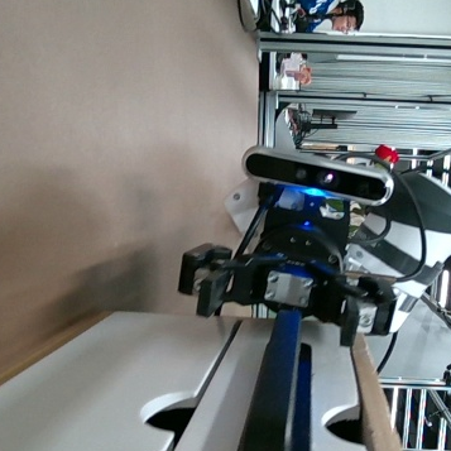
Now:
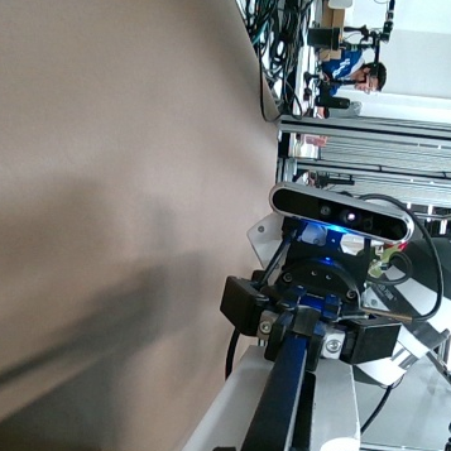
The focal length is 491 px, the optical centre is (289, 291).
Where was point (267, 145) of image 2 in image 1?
[247, 64]
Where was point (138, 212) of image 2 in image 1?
[117, 62]
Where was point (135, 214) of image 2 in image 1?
[115, 62]
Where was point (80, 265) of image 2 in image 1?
[58, 90]
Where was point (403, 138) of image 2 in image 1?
[388, 49]
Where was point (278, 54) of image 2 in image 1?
out of view
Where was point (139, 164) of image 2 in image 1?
[114, 5]
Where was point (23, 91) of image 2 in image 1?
out of view
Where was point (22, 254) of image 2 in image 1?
out of view
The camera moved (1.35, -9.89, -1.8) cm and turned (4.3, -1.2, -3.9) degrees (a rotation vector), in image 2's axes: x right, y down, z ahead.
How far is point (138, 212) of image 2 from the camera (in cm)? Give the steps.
Same point in image 1: (117, 62)
Lens distortion: small
Corrected for the turn = (117, 62) rotated by (-4.3, 1.2, 3.9) degrees = (148, 96)
Shift in y = 96 - 212 = -116 px
Pixels from centre = 96 - 291 = -195 px
Depth = (focal length * move down - pixels from centre * move ahead) / shift = (491 * (-9.89) - (-195) * (-1.8)) / (-116) = (-4855.99 - 351) / (-116) = -5206.99 / (-116) = 44.9 cm
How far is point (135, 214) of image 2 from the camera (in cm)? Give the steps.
Same point in image 1: (115, 62)
Lens distortion: small
Corrected for the turn = (115, 62) rotated by (-4.3, 1.2, 3.9) degrees = (146, 96)
Shift in y = 96 - 214 = -118 px
Pixels from centre = 96 - 291 = -195 px
Depth = (focal length * move down - pixels from centre * move ahead) / shift = (491 * (-9.89) - (-195) * (-1.8)) / (-118) = (-4855.99 - 351) / (-118) = -5206.99 / (-118) = 44.1 cm
